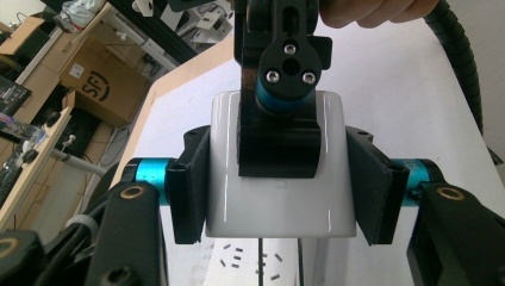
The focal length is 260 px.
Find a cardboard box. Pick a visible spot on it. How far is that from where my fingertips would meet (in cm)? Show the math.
Where the fingertips would meet: pixel (275, 147), depth ≈ 11.2 cm
Cardboard box: pixel (111, 86), depth ≈ 233.2 cm
Forward = object depth − fingertip depth = 233.2 − 11.2 = 222.0 cm
Right of the fingertips ≈ -129.2 cm
Down from the fingertips ≈ -51.5 cm
Distance = √(forward² + right² + down²) = √(222.0² + (-129.2)² + (-51.5)²) = 262.0 cm
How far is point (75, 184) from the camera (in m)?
1.663
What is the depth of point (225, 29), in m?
1.970
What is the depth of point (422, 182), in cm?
7.6
